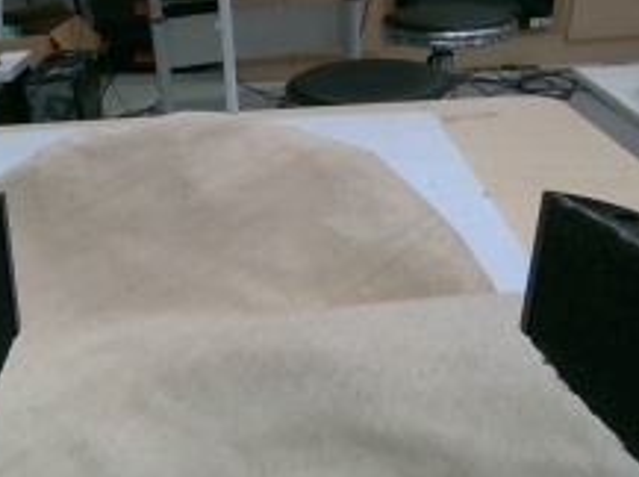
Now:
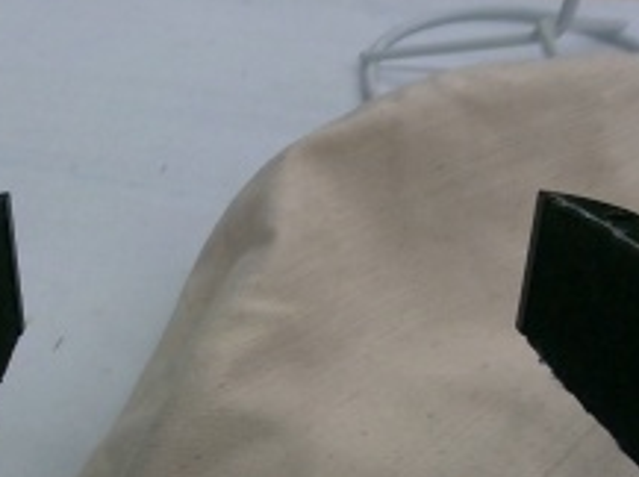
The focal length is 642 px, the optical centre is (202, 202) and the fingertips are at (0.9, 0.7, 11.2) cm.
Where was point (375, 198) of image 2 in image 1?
[30, 226]
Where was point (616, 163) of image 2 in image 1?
[196, 180]
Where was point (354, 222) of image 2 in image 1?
[18, 244]
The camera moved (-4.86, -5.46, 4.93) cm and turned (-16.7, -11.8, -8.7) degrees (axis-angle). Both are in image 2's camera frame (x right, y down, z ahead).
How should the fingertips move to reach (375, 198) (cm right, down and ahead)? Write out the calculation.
Match in image 1: (30, 226)
Lens distortion: small
With the camera's turn undone = (30, 226) rotated by (16.7, 11.8, 8.7) degrees = (176, 21)
Disparity in x = 176 - 375 = -199 px
Pixels from centre = 176 - 202 = -26 px
Depth = (focal length * move right - pixels from centre * move ahead) / disparity = (642 * (-4.86) - (-26) * 4.93) / (-199) = (-3120.12 - (-128.18)) / (-199) = -2991.94 / (-199) = 15.0 cm
Right of the camera = (x - centre x) * depth / focal length = (375 - 202) * 15.0 / 642 = 4.0 cm
Down from the camera = (y - centre y) * depth / focal length = (198 - 202) * 15.0 / 642 = -0.1 cm
From the fingertips = (right, down, depth) - fingertips = (4.0, -0.1, 15.0) - (0.9, 0.7, 11.2) = (3.1, -0.8, 3.8) cm
Would the fingertips close on that exact spot? no
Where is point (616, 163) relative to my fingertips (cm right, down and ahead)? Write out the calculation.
Match in image 1: (196, 180)
Lens distortion: small
With the camera's turn undone = (196, 180) rotated by (16.7, 11.8, 8.7) degrees = (353, -7)
Disparity in x = 353 - 616 = -263 px
Pixels from centre = 353 - 202 = 151 px
Depth = (focal length * move right - pixels from centre * move ahead) / disparity = (642 * (-4.86) - 151 * 4.93) / (-263) = (-3120.12 - 744.43) / (-263) = -3864.55 / (-263) = 14.7 cm
Right of the camera = (x - centre x) * depth / focal length = (616 - 202) * 14.7 / 642 = 9.5 cm
Down from the camera = (y - centre y) * depth / focal length = (163 - 202) * 14.7 / 642 = -0.9 cm
From the fingertips = (right, down, depth) - fingertips = (9.5, -0.9, 14.7) - (0.9, 0.7, 11.2) = (8.6, -1.6, 3.5) cm
Would the fingertips close on that exact spot? no
